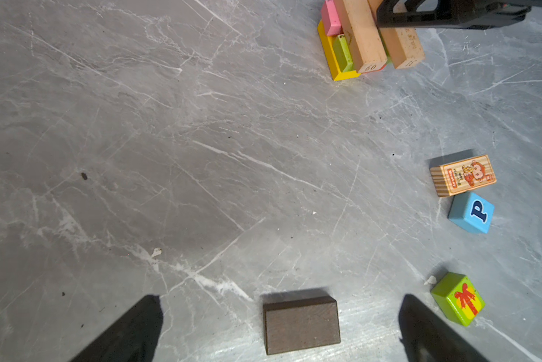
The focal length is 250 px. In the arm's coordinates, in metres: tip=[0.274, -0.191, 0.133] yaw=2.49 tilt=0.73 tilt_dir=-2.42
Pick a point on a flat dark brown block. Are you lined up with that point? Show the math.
Flat dark brown block: pixel (301, 324)
Spot straight below the gripper: (252, 268)
Gap right in the image ≈ 0.039 m
Gap up in the image ≈ -0.037 m
Image right, in the arm's axes = (cos(yaw), sin(yaw)) = (cos(2.49), sin(2.49)) = (-0.795, 0.606)
Image up, in the arm's axes = (-sin(yaw), cos(yaw)) = (-0.606, -0.795)
Move = gap right * image right + gap up * image up = 0.039 * (-0.795, 0.606) + (-0.037) * (-0.606, -0.795) = (-0.009, 0.053) m
New position = tip + move = (0.274, -0.191) + (-0.009, 0.053) = (0.265, -0.138) m
Distance to move = sqrt((-0.009)^2 + 0.053^2) = 0.054 m
Lined up (within 0.02 m)? 0.054 >= 0.02, so no
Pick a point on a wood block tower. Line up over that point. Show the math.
Wood block tower: pixel (353, 34)
Spot straight below the gripper: (252, 268)
Gap right in the image ≈ 0.082 m
Gap up in the image ≈ 0.189 m
Image right, in the arm's axes = (cos(yaw), sin(yaw)) = (cos(2.49), sin(2.49)) = (-0.795, 0.606)
Image up, in the arm's axes = (-sin(yaw), cos(yaw)) = (-0.606, -0.795)
Move = gap right * image right + gap up * image up = 0.082 * (-0.795, 0.606) + 0.189 * (-0.606, -0.795) = (-0.180, -0.101) m
New position = tip + move = (0.274, -0.191) + (-0.180, -0.101) = (0.094, -0.292) m
Distance to move = sqrt((-0.180)^2 + (-0.101)^2) = 0.206 m
Lined up already (within 0.02 m)? 0.206 >= 0.02, so no
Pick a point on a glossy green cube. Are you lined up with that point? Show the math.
Glossy green cube: pixel (458, 298)
Spot straight below the gripper: (252, 268)
Gap right in the image ≈ 0.178 m
Gap up in the image ≈ -0.025 m
Image right, in the arm's axes = (cos(yaw), sin(yaw)) = (cos(2.49), sin(2.49)) = (-0.795, 0.606)
Image up, in the arm's axes = (-sin(yaw), cos(yaw)) = (-0.606, -0.795)
Move = gap right * image right + gap up * image up = 0.178 * (-0.795, 0.606) + (-0.025) * (-0.606, -0.795) = (-0.126, 0.128) m
New position = tip + move = (0.274, -0.191) + (-0.126, 0.128) = (0.148, -0.063) m
Distance to move = sqrt((-0.126)^2 + 0.128^2) = 0.180 m
Lined up (within 0.02 m)? 0.180 >= 0.02, so no
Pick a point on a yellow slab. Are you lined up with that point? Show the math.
Yellow slab: pixel (330, 61)
Spot straight below the gripper: (252, 268)
Gap right in the image ≈ 0.075 m
Gap up in the image ≈ 0.188 m
Image right, in the arm's axes = (cos(yaw), sin(yaw)) = (cos(2.49), sin(2.49)) = (-0.795, 0.606)
Image up, in the arm's axes = (-sin(yaw), cos(yaw)) = (-0.606, -0.795)
Move = gap right * image right + gap up * image up = 0.075 * (-0.795, 0.606) + 0.188 * (-0.606, -0.795) = (-0.174, -0.104) m
New position = tip + move = (0.274, -0.191) + (-0.174, -0.104) = (0.100, -0.295) m
Distance to move = sqrt((-0.174)^2 + (-0.104)^2) = 0.203 m
Lined up (within 0.02 m)? 0.203 >= 0.02, so no
